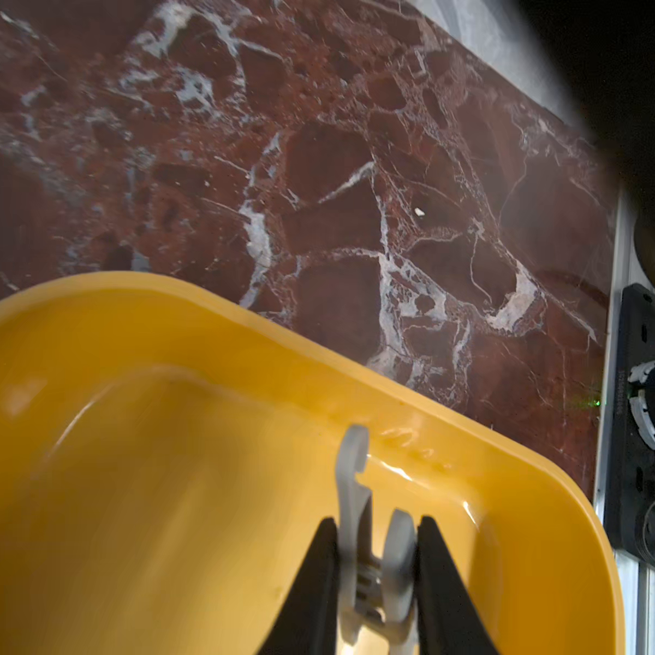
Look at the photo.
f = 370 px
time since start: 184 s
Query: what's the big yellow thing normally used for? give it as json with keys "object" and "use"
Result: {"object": "yellow container", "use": "holding or carrying things"}
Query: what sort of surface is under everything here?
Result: a reddish-brown marble-look surface with white veins
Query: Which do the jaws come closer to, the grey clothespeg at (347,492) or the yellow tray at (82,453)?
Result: the grey clothespeg
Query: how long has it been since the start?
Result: it's been 184 seconds since the start.
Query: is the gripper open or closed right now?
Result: closed on something grey
